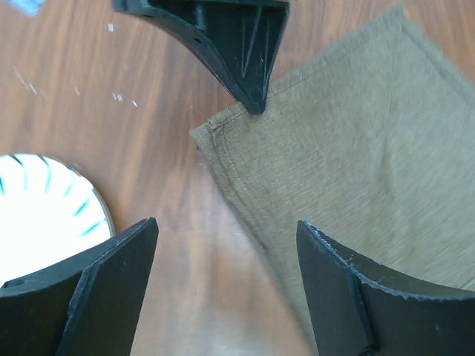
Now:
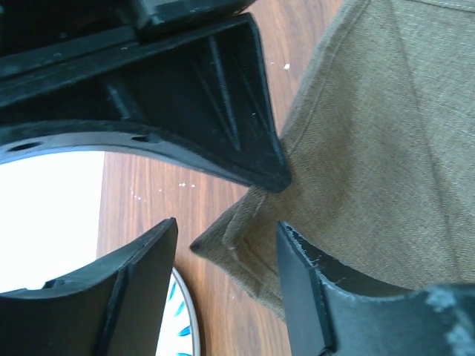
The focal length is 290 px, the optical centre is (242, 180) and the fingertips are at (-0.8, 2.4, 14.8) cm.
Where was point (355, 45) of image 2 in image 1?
[365, 52]
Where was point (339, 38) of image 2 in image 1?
[356, 42]
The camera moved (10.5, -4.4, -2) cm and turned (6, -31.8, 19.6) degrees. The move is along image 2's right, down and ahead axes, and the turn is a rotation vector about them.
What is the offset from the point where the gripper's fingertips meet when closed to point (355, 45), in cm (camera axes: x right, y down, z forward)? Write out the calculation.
Same point in image 1: (365, 52)
Lens distortion: small
Without the rotation = (365, 52) rotated by (-6, 31.8, -19.6) degrees = (542, -44)
Shift in x = 542 - 355 = 187 px
Pixels from centre = 542 - 242 = 300 px
Depth = (focal length * move right - pixels from centre * move ahead) / shift = (290 * 10.5 - 300 * (-2)) / 187 = (3045 - (-600)) / 187 = 3645 / 187 = 19.5 cm
Right of the camera ≈ 7.7 cm
Down from the camera ≈ -9.2 cm
From the fingertips = (right, down, depth) - fingertips = (7.7, -9.2, 19.5) - (-0.8, 2.4, 14.8) = (8.5, -11.6, 4.7) cm
Between the fingers? no
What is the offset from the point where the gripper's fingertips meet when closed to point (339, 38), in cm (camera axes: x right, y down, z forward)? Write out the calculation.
Same point in image 1: (356, 42)
Lens distortion: small
Without the rotation = (356, 42) rotated by (-6, 31.8, -19.6) degrees = (519, -46)
Shift in x = 519 - 339 = 180 px
Pixels from centre = 519 - 242 = 277 px
Depth = (focal length * move right - pixels from centre * move ahead) / shift = (290 * 10.5 - 277 * (-2)) / 180 = (3045 - (-554)) / 180 = 3599 / 180 = 20.0 cm
Right of the camera ≈ 6.7 cm
Down from the camera ≈ -9.9 cm
From the fingertips = (right, down, depth) - fingertips = (6.7, -9.9, 20.0) - (-0.8, 2.4, 14.8) = (7.5, -12.3, 5.2) cm
Between the fingers? no
